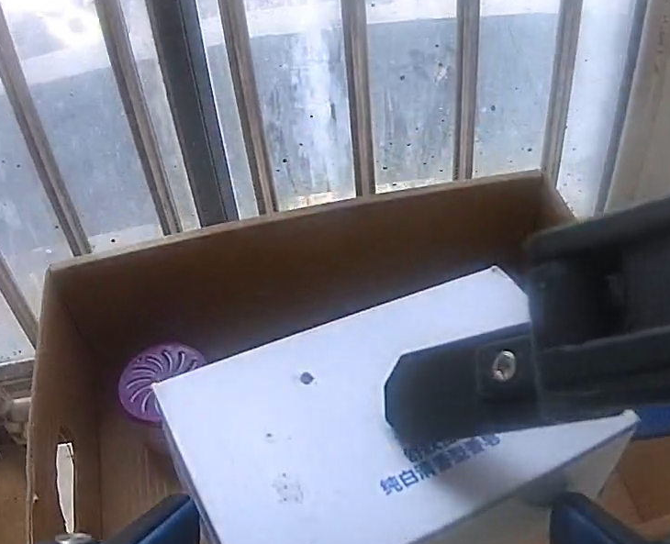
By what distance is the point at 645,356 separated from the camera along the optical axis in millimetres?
72

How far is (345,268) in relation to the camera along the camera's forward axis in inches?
20.88

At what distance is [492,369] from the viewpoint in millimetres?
100

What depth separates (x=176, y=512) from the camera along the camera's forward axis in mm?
127

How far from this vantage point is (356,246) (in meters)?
0.517

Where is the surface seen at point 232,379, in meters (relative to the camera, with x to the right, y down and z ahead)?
(-0.022, 0.023, 0.146)

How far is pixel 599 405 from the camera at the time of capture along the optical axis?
0.080m

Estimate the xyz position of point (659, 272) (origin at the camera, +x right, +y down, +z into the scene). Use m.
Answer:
(0.038, -0.001, 0.074)

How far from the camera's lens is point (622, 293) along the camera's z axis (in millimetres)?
79

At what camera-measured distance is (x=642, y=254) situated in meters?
0.075

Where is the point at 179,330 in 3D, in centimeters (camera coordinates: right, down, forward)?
(-12.7, 4.6, 54.5)

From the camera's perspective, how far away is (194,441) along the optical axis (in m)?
0.135
